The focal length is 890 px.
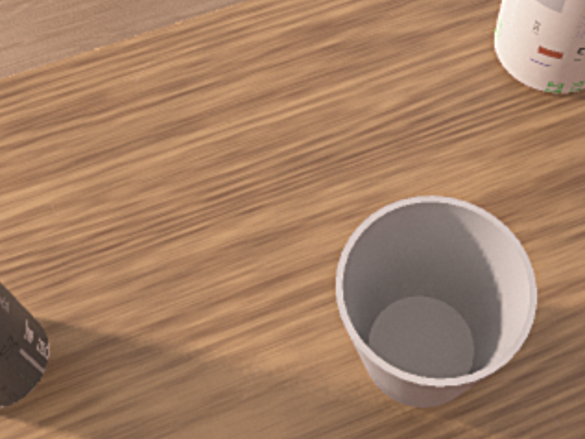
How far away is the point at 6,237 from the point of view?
0.515 metres

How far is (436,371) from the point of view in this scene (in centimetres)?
46.5

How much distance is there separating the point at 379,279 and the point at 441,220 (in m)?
0.051

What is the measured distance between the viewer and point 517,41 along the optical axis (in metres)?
0.508

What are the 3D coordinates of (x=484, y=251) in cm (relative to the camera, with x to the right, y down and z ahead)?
(9.1, 1.5, 42.0)

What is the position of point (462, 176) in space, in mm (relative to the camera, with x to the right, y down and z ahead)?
(99, -25, 515)

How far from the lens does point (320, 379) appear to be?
1.544 ft

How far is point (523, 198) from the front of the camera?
0.507 meters

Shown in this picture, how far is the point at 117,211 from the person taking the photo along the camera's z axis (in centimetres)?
51.8

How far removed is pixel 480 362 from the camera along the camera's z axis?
0.442m

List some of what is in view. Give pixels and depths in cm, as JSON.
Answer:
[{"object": "cup", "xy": [434, 297], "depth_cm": 48.0}]

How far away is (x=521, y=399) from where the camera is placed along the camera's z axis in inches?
18.12
